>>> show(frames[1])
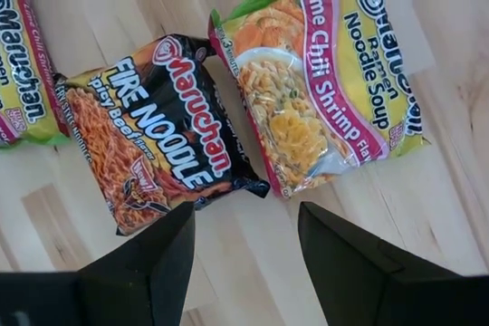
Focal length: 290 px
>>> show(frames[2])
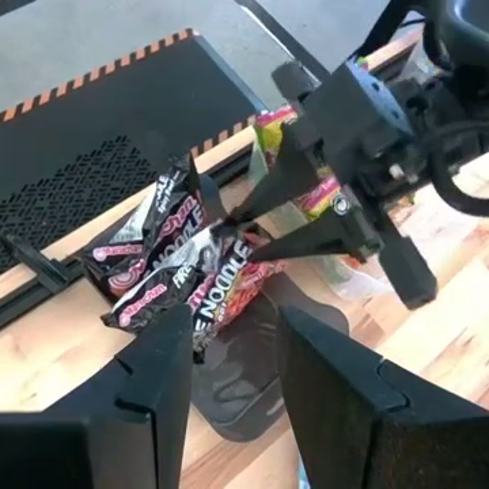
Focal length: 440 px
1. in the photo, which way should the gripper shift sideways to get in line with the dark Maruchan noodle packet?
left
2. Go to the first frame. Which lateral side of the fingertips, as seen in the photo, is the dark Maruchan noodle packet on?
left
